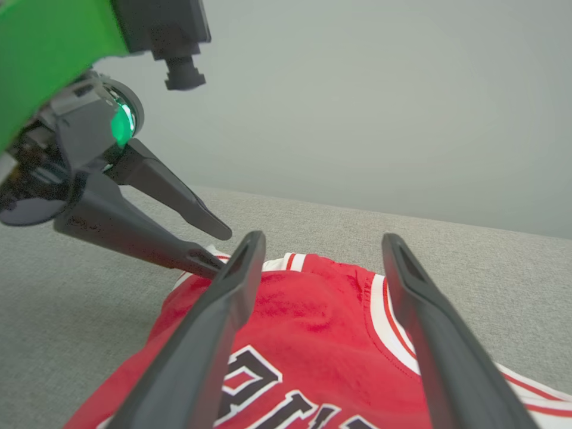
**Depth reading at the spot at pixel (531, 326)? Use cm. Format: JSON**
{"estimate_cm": 20.6}

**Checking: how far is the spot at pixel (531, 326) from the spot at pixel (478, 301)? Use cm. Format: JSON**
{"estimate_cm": 4.0}

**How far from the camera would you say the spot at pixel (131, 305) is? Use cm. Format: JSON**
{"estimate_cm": 23.4}

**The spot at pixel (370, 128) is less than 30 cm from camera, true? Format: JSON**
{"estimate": false}

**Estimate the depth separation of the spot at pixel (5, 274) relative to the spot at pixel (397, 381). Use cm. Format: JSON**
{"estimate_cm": 11.4}

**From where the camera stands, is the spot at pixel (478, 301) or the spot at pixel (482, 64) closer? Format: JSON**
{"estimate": "spot at pixel (478, 301)"}

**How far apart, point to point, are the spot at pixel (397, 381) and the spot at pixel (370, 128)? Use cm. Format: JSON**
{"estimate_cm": 46.2}

